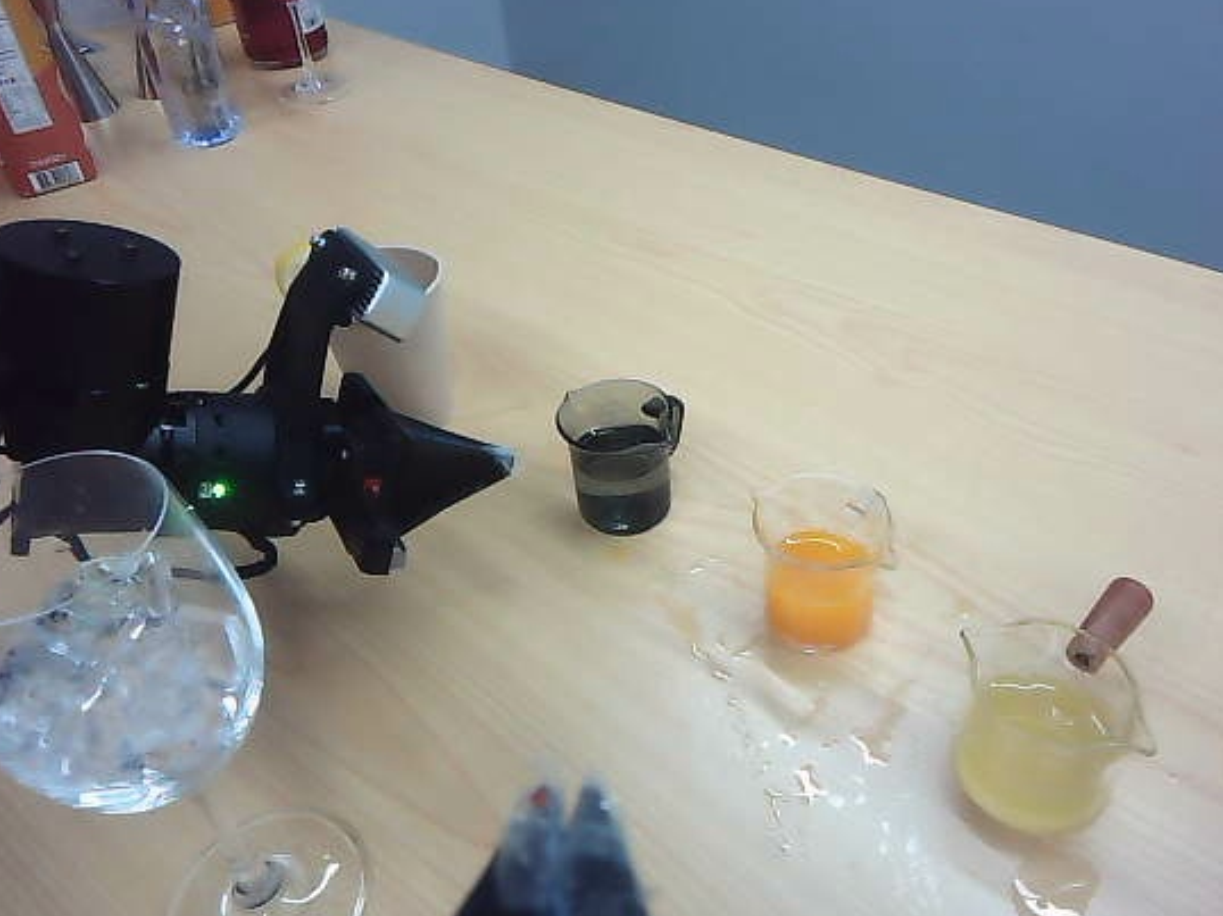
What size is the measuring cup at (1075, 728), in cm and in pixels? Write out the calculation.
Actual size: about 7.5 cm
Edge pixels: (962, 728), (1146, 728)
Size in pixels = 1146 - 962 = 184 px
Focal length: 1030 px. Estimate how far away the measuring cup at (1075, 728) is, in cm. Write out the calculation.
Distance = focal length * actual size / size in pixels = 1030 * 7.5 / 184 = 42.0 cm
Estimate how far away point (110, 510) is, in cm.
31.9
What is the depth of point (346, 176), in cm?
89.2
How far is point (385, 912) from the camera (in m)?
0.389
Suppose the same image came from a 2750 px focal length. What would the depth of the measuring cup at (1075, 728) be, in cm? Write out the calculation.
Distance = focal length * actual size / size in pixels = 2750 * 7.5 / 184 = 112.1 cm
